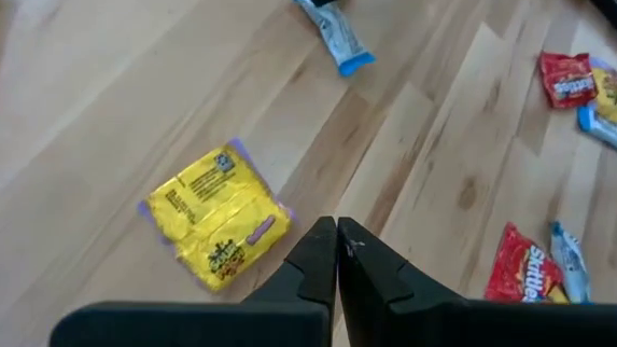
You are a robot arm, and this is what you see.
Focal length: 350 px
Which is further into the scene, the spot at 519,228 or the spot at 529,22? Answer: I think the spot at 529,22.
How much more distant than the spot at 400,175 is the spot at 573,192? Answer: The gap is 8.7 cm.
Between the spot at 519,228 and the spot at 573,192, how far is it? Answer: Somewhere around 10.6 cm.
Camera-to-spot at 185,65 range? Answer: Approximately 25.2 cm.
